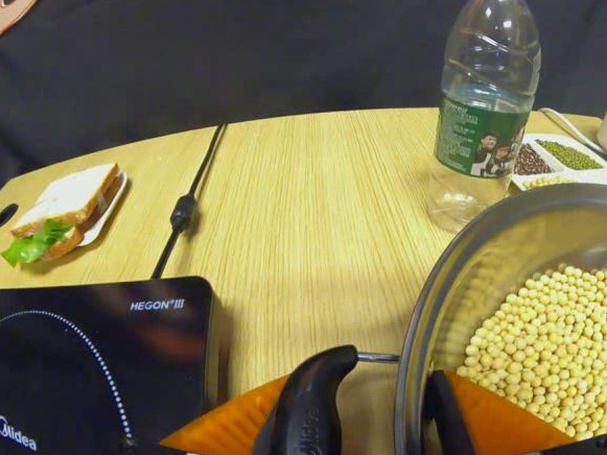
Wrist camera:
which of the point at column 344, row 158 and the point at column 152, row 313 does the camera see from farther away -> point at column 344, row 158
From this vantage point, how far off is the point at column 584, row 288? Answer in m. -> 0.160
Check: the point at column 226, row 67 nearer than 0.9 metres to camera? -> yes
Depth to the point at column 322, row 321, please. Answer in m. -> 0.199
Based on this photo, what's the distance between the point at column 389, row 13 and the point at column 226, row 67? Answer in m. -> 0.225
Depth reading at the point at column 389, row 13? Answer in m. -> 0.320
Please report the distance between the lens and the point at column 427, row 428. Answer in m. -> 0.095
